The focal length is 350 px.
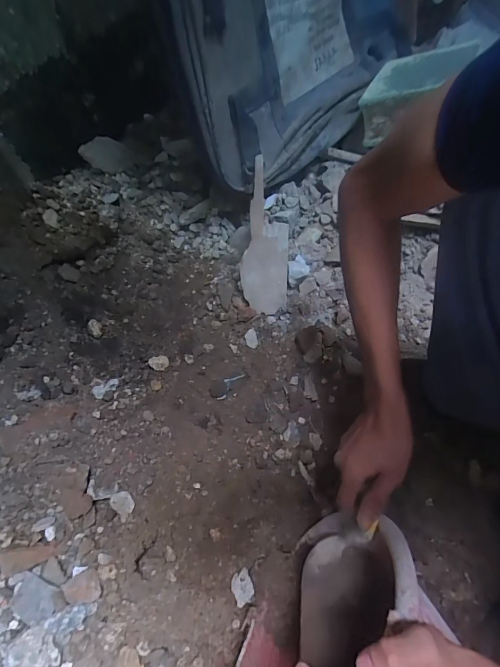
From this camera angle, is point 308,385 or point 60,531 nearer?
point 60,531

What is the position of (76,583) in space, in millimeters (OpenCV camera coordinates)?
(-214, 308, 433)

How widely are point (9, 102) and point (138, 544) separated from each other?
2.390 feet

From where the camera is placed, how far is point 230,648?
45.3 centimetres

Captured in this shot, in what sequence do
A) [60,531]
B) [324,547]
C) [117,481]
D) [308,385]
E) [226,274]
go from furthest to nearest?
1. [226,274]
2. [308,385]
3. [117,481]
4. [60,531]
5. [324,547]

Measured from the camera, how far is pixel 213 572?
1.542ft

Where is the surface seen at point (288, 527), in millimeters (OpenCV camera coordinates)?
(55, 277, 500)

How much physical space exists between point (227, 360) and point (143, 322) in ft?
0.639

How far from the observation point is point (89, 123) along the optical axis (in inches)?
28.13

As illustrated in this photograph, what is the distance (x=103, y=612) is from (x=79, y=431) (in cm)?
24.7

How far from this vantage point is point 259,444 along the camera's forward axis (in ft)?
1.860

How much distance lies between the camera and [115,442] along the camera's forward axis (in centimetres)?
57.6

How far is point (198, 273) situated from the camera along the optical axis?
2.312ft

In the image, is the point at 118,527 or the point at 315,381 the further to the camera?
the point at 315,381

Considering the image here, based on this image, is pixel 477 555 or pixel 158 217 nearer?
pixel 477 555

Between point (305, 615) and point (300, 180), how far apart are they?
73.6cm

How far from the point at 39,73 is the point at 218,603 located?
2.880 feet

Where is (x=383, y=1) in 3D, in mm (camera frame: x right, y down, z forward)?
(293, -730, 774)

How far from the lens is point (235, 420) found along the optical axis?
59.3 cm

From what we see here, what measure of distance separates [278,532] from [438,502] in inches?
9.74

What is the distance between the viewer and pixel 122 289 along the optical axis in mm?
724

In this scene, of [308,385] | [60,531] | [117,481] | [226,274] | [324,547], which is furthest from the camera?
[226,274]

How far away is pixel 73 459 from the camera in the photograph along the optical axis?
0.544 m
